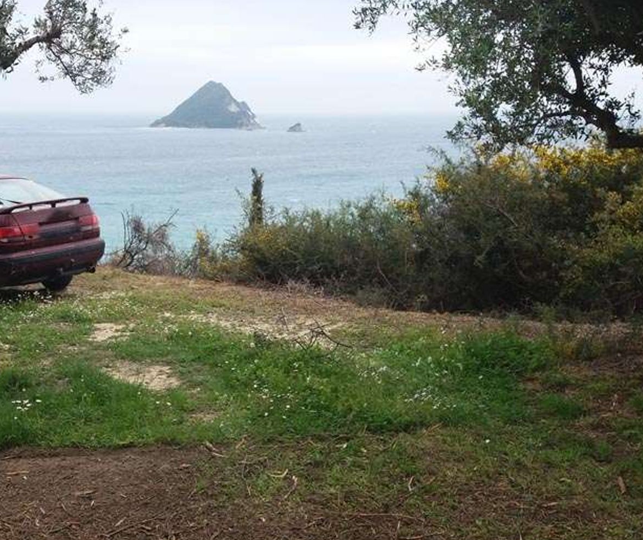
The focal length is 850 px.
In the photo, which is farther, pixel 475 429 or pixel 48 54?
pixel 48 54

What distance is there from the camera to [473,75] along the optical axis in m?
5.60

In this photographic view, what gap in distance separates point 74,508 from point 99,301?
6166 mm

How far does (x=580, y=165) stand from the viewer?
38.4 feet

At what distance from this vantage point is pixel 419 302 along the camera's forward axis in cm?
1186

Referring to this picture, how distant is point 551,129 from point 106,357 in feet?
13.2

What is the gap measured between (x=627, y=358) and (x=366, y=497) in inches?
118

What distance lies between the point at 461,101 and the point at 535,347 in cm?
207

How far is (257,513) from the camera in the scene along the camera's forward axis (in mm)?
4255

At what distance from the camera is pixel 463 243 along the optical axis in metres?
11.9

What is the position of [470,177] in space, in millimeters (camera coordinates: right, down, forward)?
(2123, -1332, 12446)

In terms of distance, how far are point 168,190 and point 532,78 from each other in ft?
84.8

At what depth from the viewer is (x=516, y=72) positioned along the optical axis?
18.0 feet

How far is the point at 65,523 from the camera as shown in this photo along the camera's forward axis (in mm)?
4192

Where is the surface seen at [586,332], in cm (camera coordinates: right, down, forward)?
(226, 53, 755)

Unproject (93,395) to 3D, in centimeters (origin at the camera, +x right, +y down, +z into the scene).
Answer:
(-159, 88, 586)

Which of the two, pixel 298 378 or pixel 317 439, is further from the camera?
pixel 298 378

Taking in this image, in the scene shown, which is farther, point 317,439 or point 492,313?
point 492,313

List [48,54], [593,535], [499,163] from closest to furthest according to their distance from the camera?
[593,535], [48,54], [499,163]

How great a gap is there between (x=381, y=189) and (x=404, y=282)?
9.43 ft

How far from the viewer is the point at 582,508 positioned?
4.31 meters

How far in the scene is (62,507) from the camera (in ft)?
14.2

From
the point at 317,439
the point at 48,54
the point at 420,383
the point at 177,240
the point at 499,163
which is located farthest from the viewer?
the point at 177,240
